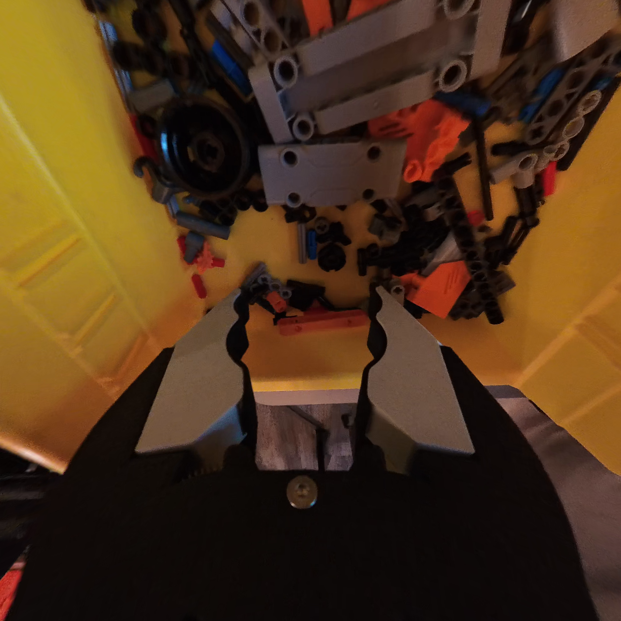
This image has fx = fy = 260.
<question>At what distance from the camera does the smooth yellow plastic bin at (63, 235) appear?</question>
<answer>The camera is 7.7 centimetres from the smooth yellow plastic bin at (63, 235).</answer>
<question>What's the depth to the flat orange holed beam at (322, 321)?</question>
<answer>16.2 centimetres, roughly.</answer>
<question>Estimate how far from the lens the ribbed black wheel at (205, 151) is.</question>
<answer>Its depth is about 9.8 centimetres.</answer>
<question>What's the distance between the surface at (114, 378) and the surface at (461, 279)?</question>
<answer>It comes to 16.9 centimetres.</answer>
<question>Quick one: depth of the surface at (114, 378)?</question>
<answer>9.7 centimetres.</answer>
